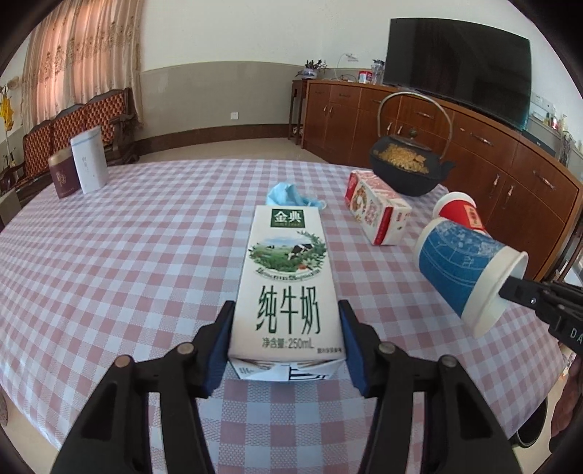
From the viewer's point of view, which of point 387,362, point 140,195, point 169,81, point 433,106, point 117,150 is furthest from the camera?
point 169,81

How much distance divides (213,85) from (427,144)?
7.036ft

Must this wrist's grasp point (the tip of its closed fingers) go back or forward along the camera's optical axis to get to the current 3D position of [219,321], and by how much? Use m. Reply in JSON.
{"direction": "back", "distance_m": 0.034}

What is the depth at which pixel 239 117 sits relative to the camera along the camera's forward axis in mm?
2208

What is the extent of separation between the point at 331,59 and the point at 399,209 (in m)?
2.653

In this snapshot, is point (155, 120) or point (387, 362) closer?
point (387, 362)

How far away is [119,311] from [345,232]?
24.8cm

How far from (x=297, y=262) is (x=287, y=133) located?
2.808 metres

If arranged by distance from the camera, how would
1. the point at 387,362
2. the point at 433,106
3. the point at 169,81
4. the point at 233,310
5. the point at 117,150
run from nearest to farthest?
the point at 387,362, the point at 233,310, the point at 433,106, the point at 117,150, the point at 169,81

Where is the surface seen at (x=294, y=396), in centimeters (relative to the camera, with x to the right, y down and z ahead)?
(0.6, 9.0, 11.5)

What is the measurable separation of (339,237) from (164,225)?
0.687ft

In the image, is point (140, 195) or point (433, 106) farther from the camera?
point (433, 106)

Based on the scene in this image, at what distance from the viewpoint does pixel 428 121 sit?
0.886 meters

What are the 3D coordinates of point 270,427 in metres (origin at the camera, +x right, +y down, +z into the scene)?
(-0.008, 0.104, 0.098)

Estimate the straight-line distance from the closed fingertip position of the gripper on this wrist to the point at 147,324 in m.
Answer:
0.110

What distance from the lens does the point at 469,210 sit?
214 millimetres

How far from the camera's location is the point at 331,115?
5.339 ft

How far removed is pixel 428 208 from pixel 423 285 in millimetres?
212

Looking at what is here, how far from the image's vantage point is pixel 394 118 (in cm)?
109.0

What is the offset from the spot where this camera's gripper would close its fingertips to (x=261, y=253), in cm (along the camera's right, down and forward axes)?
(-1.4, -3.2, 0.7)

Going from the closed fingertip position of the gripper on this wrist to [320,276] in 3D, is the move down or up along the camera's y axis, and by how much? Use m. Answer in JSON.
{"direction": "up", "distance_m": 0.019}

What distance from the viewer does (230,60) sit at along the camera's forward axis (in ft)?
5.586

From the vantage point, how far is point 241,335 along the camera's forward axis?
9.5 cm

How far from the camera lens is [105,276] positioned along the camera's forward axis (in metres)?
0.171

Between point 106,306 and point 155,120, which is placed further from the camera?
point 155,120

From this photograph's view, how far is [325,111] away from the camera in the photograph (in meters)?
1.675

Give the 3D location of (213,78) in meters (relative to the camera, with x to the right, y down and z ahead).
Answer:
(-0.767, -1.819, 1.781)
